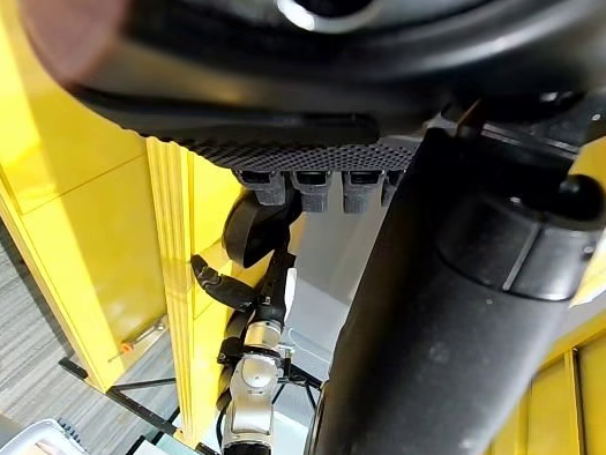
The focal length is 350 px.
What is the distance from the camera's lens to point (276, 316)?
491 mm

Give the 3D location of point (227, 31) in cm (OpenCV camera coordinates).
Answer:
(-1.0, -2.6, 4.9)

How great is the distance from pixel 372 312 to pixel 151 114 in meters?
0.05

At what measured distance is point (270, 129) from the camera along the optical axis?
0.06 meters

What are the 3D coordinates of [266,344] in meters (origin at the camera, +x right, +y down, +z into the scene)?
(-0.047, 0.157, 0.469)

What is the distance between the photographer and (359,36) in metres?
0.05

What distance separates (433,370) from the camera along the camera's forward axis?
61mm

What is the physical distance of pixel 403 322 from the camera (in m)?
0.06

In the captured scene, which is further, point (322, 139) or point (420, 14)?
point (322, 139)

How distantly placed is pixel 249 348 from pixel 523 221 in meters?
0.46

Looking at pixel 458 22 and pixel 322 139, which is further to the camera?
pixel 322 139

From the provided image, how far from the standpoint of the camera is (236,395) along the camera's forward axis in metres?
0.47

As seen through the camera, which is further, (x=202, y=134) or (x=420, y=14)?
(x=202, y=134)

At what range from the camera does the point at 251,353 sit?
458 mm

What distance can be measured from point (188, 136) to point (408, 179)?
43mm

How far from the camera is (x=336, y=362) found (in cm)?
8.5

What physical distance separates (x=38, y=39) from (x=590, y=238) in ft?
0.29

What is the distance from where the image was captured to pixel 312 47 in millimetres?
48

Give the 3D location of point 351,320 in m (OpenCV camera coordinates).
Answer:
(0.011, 0.022, 0.079)

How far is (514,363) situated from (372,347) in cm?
2.6

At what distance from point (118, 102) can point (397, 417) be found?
0.08 m
